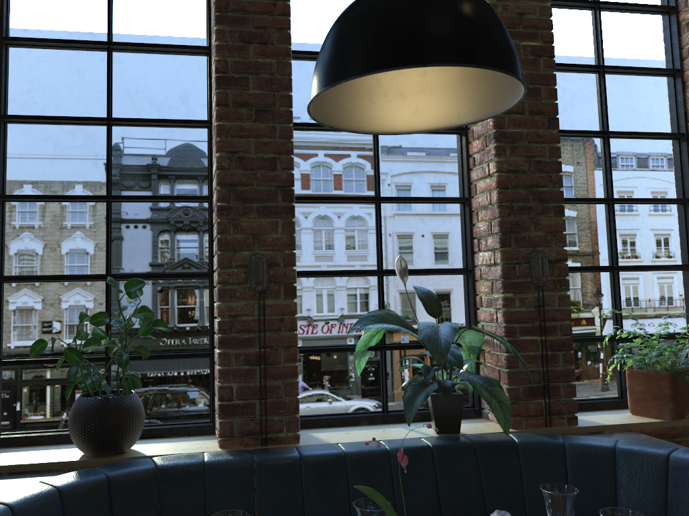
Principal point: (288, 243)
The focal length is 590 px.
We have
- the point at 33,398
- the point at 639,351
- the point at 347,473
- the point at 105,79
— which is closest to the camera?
the point at 347,473

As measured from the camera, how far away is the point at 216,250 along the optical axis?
237 centimetres

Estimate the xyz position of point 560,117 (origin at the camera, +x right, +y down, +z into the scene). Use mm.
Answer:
(1367, -629, 2984)

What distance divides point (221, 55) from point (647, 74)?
226 cm

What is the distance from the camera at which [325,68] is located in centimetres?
137

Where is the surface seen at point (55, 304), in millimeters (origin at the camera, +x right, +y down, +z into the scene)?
(-979, 261, 2497)

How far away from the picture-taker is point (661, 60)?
3117 mm

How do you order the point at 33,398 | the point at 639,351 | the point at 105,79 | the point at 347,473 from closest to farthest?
1. the point at 347,473
2. the point at 33,398
3. the point at 105,79
4. the point at 639,351

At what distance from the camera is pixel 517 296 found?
8.37 ft

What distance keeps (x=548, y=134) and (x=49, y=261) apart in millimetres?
2243

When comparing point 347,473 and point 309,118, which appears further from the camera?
point 309,118

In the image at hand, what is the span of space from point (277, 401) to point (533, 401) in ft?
3.63

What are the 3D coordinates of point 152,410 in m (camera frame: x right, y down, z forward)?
(-0.58, 0.71, 2.52)

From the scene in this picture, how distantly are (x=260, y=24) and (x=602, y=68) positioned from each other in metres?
1.80

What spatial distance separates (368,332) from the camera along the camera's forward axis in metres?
2.59

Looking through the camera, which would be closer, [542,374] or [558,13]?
[542,374]

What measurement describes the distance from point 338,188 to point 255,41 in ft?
2.47

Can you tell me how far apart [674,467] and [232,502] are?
5.01 feet

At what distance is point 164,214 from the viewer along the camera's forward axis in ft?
8.55

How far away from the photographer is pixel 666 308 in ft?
9.80

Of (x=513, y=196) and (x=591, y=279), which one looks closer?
(x=513, y=196)

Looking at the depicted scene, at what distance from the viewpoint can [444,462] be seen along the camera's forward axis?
2.23m

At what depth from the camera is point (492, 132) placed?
8.57 feet
